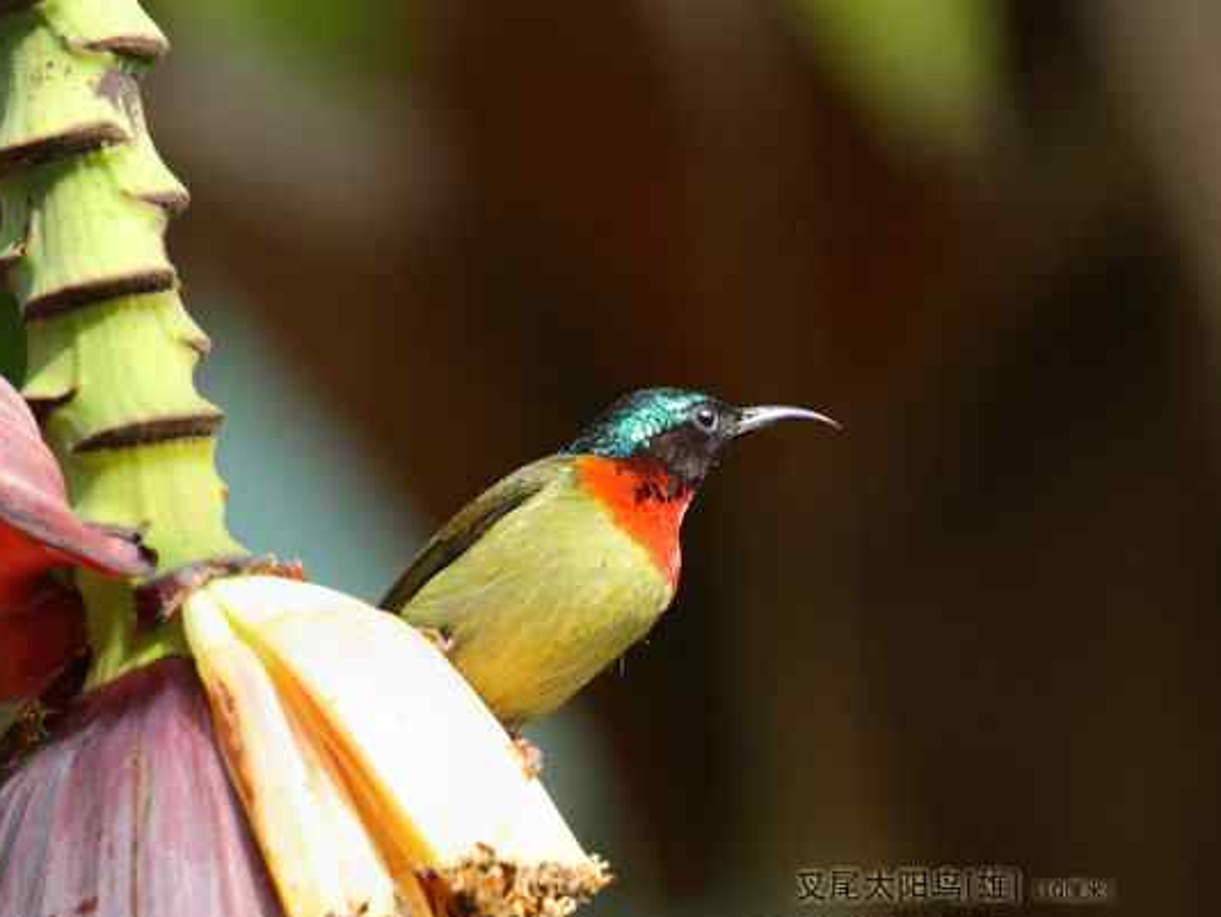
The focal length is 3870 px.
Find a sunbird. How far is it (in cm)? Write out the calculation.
Pixel: (570, 552)
Edge pixels: (456, 666), (785, 405)
Span in pixels = √((785 - 456)² + (666 - 405)²) = 420 px
Real span ≈ 5.0 cm
Depth = focal length × real span / span in pixels = 3870 × 5.0 / 420 = 46.1 cm
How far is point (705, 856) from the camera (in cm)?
63.2
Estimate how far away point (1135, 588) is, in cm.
63.2
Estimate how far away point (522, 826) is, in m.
0.295
